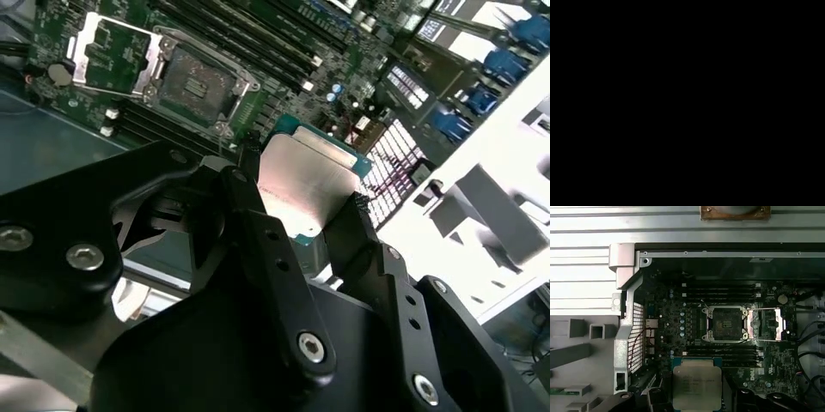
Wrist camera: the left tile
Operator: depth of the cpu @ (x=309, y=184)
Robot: 14.2 centimeters.
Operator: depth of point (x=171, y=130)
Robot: 34.2 centimeters.
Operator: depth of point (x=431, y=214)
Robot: 41.4 centimeters.
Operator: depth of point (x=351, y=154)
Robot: 13.9 centimeters.
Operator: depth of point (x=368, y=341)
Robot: 7.8 centimeters.
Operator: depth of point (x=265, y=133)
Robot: 34.3 centimeters.
